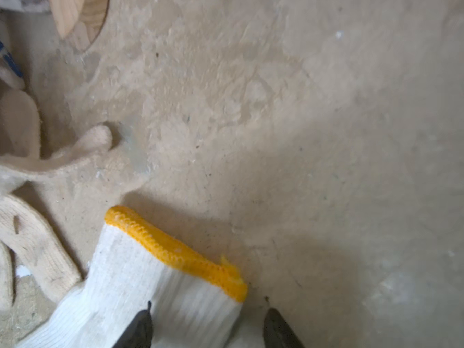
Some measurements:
Input: What's the left-right and up-down distance between where the gripper is pointing and the white glove near 148,289 in inches? Reply in plain English.
Output: The horizontal and vertical correction to target the white glove near 148,289 is 1.0 inches left and 0.2 inches up.
Input: Give the along-axis distance from the fingertip plane to the white glove near 148,289. Report lengths in inches. Reply in plain English.
Output: Ignoring sideways offset, the white glove near 148,289 is ahead of the fingertips along the gripper's axis by 0.5 inches.
